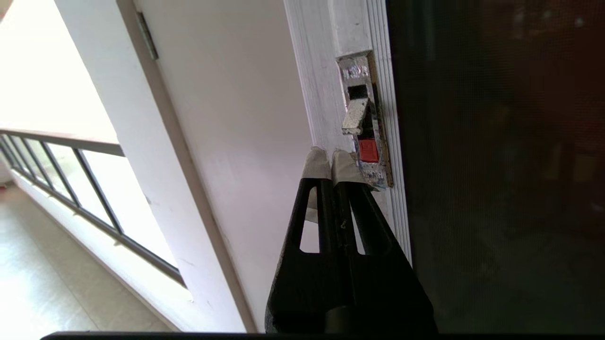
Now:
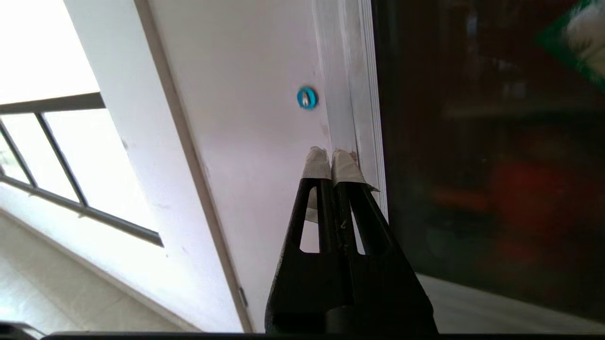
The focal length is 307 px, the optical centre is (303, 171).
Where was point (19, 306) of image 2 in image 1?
[65, 323]
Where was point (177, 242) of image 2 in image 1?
[202, 294]
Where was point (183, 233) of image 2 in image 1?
[207, 289]
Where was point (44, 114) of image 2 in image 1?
[81, 151]
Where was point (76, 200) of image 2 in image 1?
[113, 227]
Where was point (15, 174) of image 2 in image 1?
[61, 190]
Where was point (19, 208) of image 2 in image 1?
[67, 221]
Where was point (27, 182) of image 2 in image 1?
[72, 201]
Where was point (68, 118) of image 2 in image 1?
[99, 156]
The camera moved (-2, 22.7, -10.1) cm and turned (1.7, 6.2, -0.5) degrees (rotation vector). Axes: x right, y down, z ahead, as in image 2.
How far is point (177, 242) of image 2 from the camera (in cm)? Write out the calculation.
In image 1: (202, 294)
Lens distortion: small
With the camera's turn undone = (202, 294) rotated by (-1.7, -6.2, 0.5) degrees = (161, 309)
Parallax in y = 309 - 242 = 67 px
Pixels from centre = 309 - 171 = 138 px
Depth = (focal length * move down - pixels from centre * move ahead) / parallax = (307 * 22.7 - 138 * (-10.1)) / 67 = (6968.9 - (-1393.8)) / 67 = 8362.7 / 67 = 124.8 cm
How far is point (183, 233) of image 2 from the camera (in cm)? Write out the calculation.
In image 1: (207, 289)
Lens distortion: small
With the camera's turn undone = (207, 289) rotated by (-1.7, -6.2, 0.5) degrees = (166, 304)
Parallax in y = 304 - 233 = 71 px
Pixels from centre = 304 - 171 = 133 px
Depth = (focal length * move down - pixels from centre * move ahead) / parallax = (307 * 22.7 - 133 * (-10.1)) / 71 = (6968.9 - (-1343.3)) / 71 = 8312.2 / 71 = 117.1 cm
